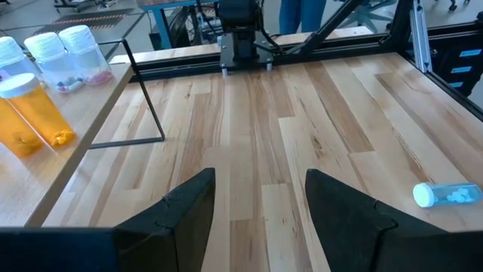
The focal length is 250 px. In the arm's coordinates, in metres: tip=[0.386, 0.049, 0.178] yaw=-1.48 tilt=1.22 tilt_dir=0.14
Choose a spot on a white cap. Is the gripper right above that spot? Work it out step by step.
White cap: pixel (44, 44)
Spot straight below the gripper: below the picture
Error right in the picture ≈ -0.224 m
Error up in the picture ≈ 0.191 m
Picture right, in the arm's axes = (cos(yaw), sin(yaw)) = (cos(-1.48), sin(-1.48)) = (0.091, -0.996)
Picture up, in the arm's axes = (-sin(yaw), cos(yaw)) = (0.996, 0.091)
Move = error right * picture right + error up * picture up = -0.224 * (0.091, -0.996) + 0.191 * (0.996, 0.091) = (0.170, 0.240) m
Target = tip + move = (0.386, 0.049) + (0.170, 0.240) = (0.556, 0.289) m
Length of the move = sqrt(0.170^2 + 0.240^2) = 0.294 m
Lined up (within 0.02 m)? 0.294 >= 0.02, so no
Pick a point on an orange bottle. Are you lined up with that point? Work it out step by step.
Orange bottle: pixel (19, 138)
Spot straight below the gripper: below the picture
Error right in the picture ≈ -0.206 m
Error up in the picture ≈ 0.086 m
Picture right, in the arm's axes = (cos(yaw), sin(yaw)) = (cos(-1.48), sin(-1.48)) = (0.091, -0.996)
Picture up, in the arm's axes = (-sin(yaw), cos(yaw)) = (0.996, 0.091)
Move = error right * picture right + error up * picture up = -0.206 * (0.091, -0.996) + 0.086 * (0.996, 0.091) = (0.067, 0.213) m
Target = tip + move = (0.386, 0.049) + (0.067, 0.213) = (0.453, 0.262) m
Length of the move = sqrt(0.067^2 + 0.213^2) = 0.223 m
Lined up (within 0.02 m)? 0.223 >= 0.02, so no
